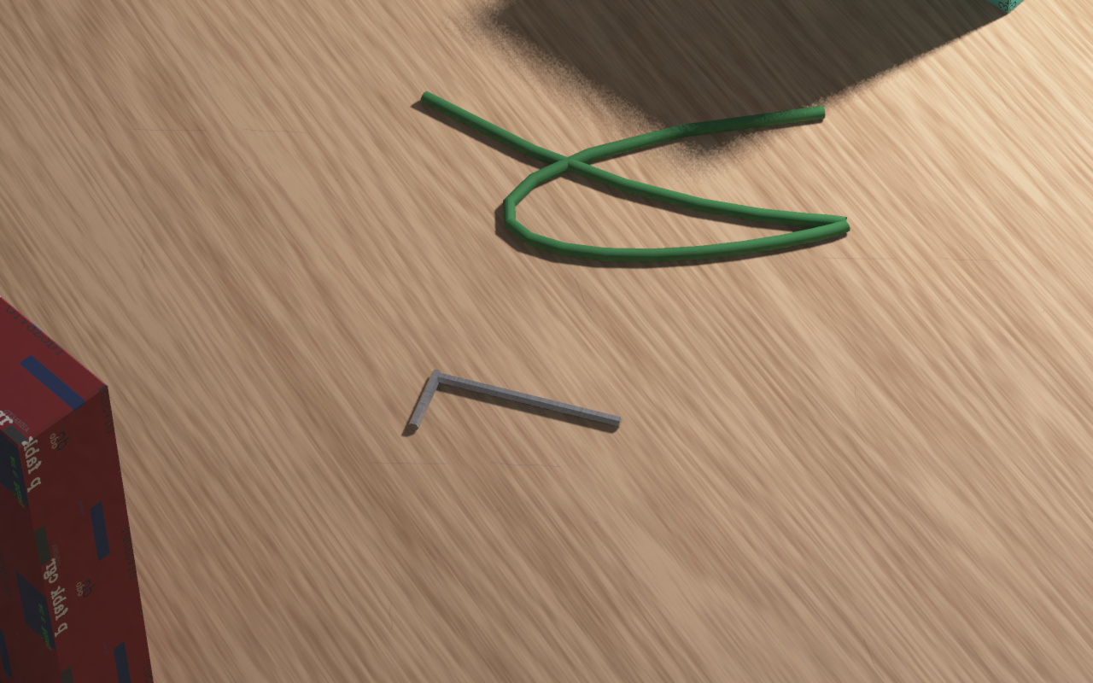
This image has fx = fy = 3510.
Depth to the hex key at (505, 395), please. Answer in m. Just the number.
1.39
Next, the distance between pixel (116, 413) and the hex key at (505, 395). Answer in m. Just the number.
0.15
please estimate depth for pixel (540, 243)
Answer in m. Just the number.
1.44
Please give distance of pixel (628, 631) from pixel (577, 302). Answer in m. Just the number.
0.17
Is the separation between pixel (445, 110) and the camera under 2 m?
yes
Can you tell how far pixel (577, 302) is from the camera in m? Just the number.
1.42
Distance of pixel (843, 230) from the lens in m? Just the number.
1.44
